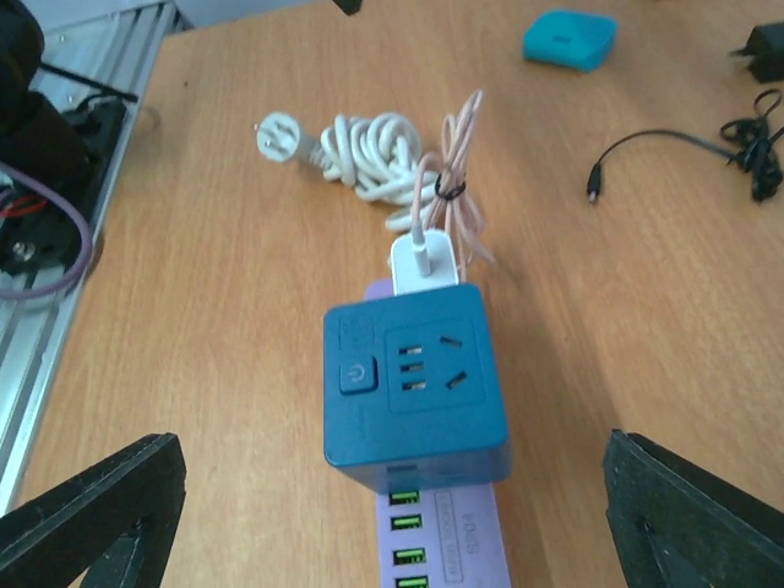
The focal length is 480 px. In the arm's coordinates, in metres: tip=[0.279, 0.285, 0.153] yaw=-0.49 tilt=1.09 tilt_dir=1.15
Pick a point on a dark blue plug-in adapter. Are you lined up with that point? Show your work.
Dark blue plug-in adapter: at (414, 415)
Spot straight below the gripper: (429, 547)
Error right in the image ≈ 0.001 m
Error up in the image ≈ 0.029 m
Image right, in the arm's axes = (cos(yaw), sin(yaw)) = (cos(-0.49), sin(-0.49)) = (0.882, -0.471)
Image up, in the arm's axes = (-sin(yaw), cos(yaw)) = (0.471, 0.882)
Move = error right * image right + error up * image up = 0.001 * (0.882, -0.471) + 0.029 * (0.471, 0.882) = (0.015, 0.025) m
New position = tip + move = (0.279, 0.285) + (0.015, 0.025) = (0.294, 0.310) m
Length of the move = sqrt(0.015^2 + 0.025^2) = 0.029 m
Lined up (within 0.02 m)? 0.029 >= 0.02, so no
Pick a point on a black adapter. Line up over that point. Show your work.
Black adapter: at (763, 48)
Spot straight below the gripper: (429, 547)
Error right in the image ≈ 0.242 m
Error up in the image ≈ 0.299 m
Image right, in the arm's axes = (cos(yaw), sin(yaw)) = (cos(-0.49), sin(-0.49)) = (0.882, -0.471)
Image up, in the arm's axes = (-sin(yaw), cos(yaw)) = (0.471, 0.882)
Move = error right * image right + error up * image up = 0.242 * (0.882, -0.471) + 0.299 * (0.471, 0.882) = (0.354, 0.150) m
New position = tip + move = (0.279, 0.285) + (0.354, 0.150) = (0.633, 0.435) m
Length of the move = sqrt(0.354^2 + 0.150^2) = 0.384 m
Already lined up (within 0.02 m)? 0.384 >= 0.02, so no
